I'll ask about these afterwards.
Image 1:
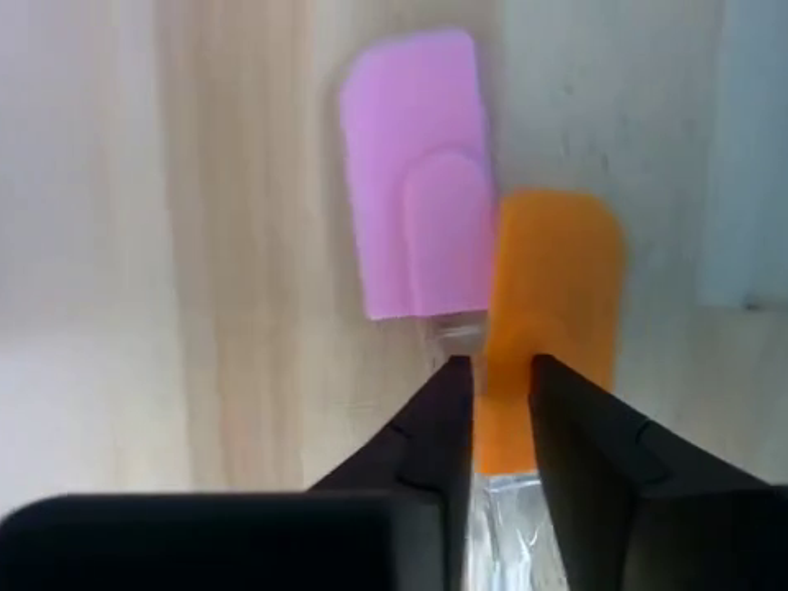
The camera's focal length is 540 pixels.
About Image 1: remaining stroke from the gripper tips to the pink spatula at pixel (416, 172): 1.6 cm.
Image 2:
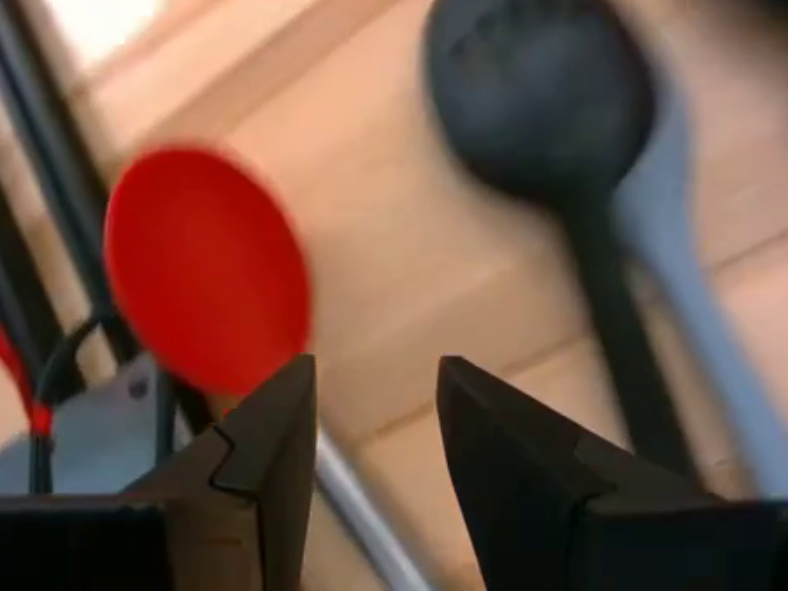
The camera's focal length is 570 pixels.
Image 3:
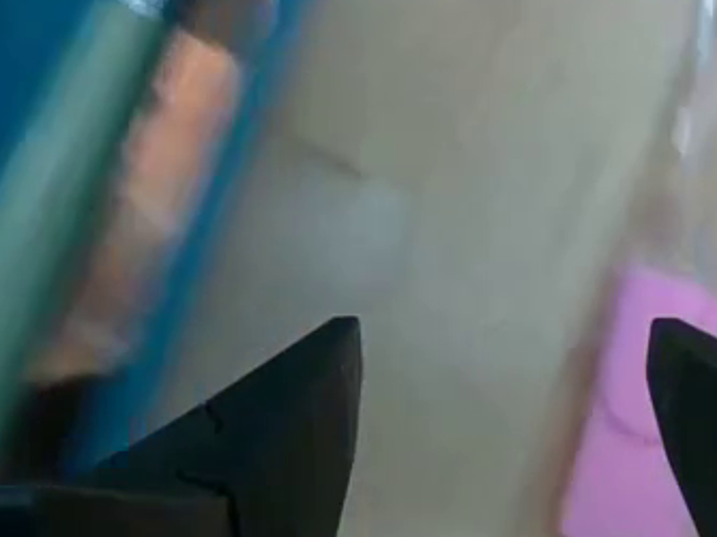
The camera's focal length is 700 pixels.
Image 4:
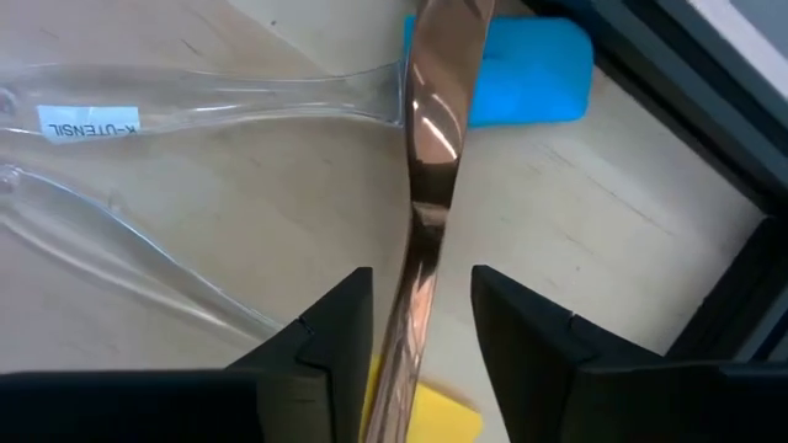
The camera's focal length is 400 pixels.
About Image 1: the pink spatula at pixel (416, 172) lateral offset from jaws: 2.0 cm left.
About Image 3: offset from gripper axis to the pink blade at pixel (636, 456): 3.5 cm right, then 5.0 cm down.
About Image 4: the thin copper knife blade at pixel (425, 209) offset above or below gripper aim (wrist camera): 1.8 cm up.
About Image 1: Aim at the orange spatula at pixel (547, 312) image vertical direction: Up.
